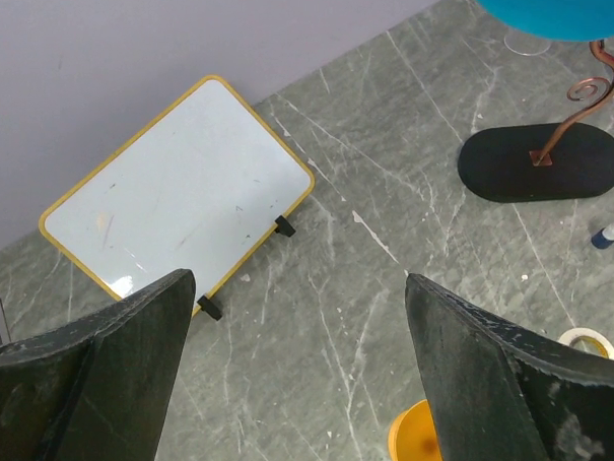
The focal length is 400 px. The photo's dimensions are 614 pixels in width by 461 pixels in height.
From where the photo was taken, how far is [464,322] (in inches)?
3.93

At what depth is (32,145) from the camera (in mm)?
524

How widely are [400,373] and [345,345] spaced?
72 millimetres

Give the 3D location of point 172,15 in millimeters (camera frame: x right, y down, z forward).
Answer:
(-173, -275, 503)

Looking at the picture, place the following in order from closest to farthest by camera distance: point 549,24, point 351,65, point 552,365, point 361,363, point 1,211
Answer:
point 552,365, point 549,24, point 361,363, point 1,211, point 351,65

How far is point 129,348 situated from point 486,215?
53.9cm

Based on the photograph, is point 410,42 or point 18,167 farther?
point 410,42

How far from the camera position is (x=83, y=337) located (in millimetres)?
84

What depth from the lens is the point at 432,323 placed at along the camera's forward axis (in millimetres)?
119

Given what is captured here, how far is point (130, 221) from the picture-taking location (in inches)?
19.24

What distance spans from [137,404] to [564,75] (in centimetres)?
76.8

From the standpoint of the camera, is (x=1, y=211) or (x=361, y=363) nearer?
(x=361, y=363)

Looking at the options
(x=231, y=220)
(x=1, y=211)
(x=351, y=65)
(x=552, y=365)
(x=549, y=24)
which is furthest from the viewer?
(x=351, y=65)

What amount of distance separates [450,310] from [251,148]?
1.549 ft

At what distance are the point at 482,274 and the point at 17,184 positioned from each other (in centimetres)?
64.8

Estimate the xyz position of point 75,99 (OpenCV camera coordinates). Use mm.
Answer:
(-302, -172, 511)

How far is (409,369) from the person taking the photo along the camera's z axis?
471mm

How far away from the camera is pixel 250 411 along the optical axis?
0.470m

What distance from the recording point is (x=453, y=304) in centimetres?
11.3

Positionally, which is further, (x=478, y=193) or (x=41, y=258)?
(x=41, y=258)

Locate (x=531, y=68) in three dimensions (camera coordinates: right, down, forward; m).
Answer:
(0.371, -0.268, 0.655)

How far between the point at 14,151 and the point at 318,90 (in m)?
0.461

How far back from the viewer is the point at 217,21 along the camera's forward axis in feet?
1.778
